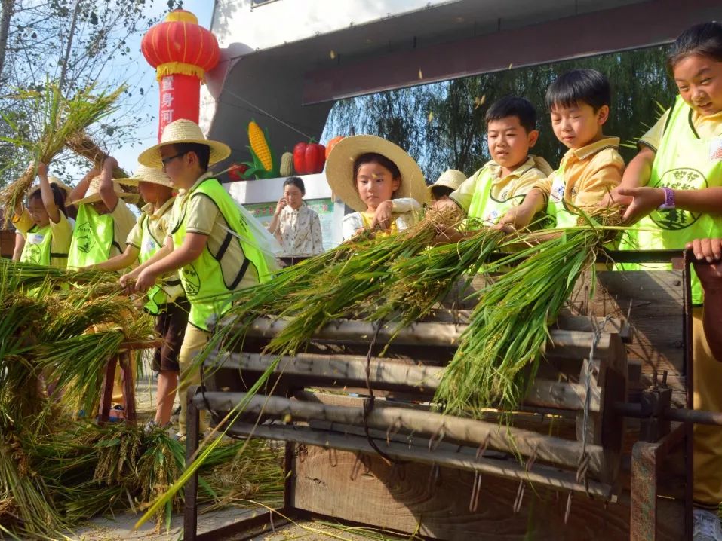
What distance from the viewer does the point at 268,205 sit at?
9.60m

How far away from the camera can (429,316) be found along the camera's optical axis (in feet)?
6.70

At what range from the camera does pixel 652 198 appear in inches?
81.8

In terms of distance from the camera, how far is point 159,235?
462cm

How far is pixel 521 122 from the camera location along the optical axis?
327cm

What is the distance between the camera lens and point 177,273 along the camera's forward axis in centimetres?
441

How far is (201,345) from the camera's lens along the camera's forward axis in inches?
156

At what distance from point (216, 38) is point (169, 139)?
636cm

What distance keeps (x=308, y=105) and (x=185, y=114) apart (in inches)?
82.1

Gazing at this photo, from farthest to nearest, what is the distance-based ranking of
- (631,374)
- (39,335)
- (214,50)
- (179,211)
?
(214,50), (179,211), (39,335), (631,374)

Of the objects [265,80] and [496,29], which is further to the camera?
[265,80]

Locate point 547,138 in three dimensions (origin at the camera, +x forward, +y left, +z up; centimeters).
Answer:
(789, -199, 141)

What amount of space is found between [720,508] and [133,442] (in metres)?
2.43

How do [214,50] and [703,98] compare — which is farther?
[214,50]

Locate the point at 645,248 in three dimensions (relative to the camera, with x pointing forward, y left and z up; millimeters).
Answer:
(2634, -1014, 79)

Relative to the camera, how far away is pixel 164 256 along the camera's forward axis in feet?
13.1

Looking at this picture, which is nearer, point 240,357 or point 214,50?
point 240,357

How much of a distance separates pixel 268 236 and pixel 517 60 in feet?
16.1

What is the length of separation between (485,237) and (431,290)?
0.75 ft

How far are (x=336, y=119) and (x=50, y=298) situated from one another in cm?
737

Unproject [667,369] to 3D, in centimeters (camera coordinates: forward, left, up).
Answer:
(204, -85, -27)

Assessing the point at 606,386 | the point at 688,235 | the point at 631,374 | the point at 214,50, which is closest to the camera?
the point at 606,386

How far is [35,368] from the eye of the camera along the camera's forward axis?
3.13 meters
